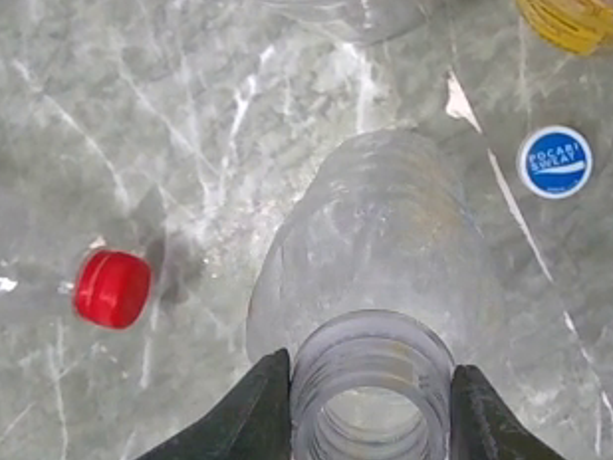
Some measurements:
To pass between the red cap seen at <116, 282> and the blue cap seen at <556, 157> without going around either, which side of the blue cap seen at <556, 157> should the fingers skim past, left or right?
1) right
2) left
2)
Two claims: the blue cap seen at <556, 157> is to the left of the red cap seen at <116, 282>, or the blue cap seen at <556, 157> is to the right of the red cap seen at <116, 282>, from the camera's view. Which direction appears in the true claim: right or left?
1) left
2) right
2)
